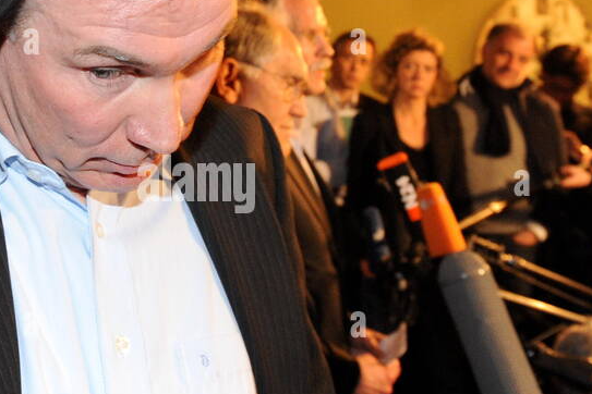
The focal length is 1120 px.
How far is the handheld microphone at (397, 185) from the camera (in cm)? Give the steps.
Edges: (387, 155), (420, 220)
True size across the line of sight ≈ 17.0 cm
Size in pixels = √((420 − 387)² + (220 − 155)²) = 73 px
Distance from the camera = focal length × true size ÷ size in pixels = 1120 × 17.0 ÷ 73 = 260.8 cm
